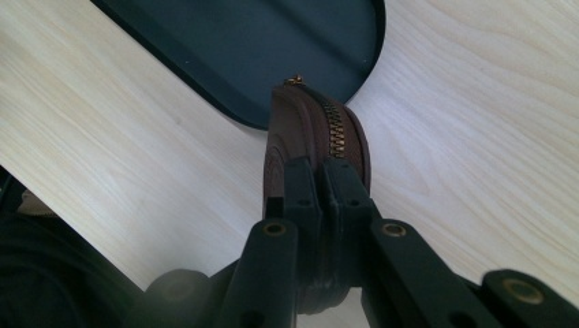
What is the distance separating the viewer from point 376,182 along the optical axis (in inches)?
9.60

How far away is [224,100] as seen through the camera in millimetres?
252

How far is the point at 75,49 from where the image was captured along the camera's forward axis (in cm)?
26.8

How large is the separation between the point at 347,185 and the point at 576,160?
0.241 metres

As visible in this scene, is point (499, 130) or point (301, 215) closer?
point (301, 215)

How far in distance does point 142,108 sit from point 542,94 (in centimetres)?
32.5

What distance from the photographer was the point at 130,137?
0.882 ft

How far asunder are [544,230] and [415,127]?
0.421 feet

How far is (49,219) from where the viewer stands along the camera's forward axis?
1.135ft

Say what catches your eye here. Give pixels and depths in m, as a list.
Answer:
- round brown zip pouch (314,134): 0.132 m
- black oval tray (226,55): 0.249 m

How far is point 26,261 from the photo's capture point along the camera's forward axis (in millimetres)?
329

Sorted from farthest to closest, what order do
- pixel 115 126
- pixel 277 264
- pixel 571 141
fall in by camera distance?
pixel 115 126 > pixel 571 141 > pixel 277 264

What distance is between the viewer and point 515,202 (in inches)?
9.12

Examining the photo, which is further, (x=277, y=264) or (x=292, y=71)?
(x=292, y=71)

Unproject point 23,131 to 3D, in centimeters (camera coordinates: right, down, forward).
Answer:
(-25.4, -3.2, 28.3)

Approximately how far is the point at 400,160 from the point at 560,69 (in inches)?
5.16

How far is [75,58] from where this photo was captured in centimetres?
26.9

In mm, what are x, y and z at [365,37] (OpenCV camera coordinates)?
(60, -99, 231)
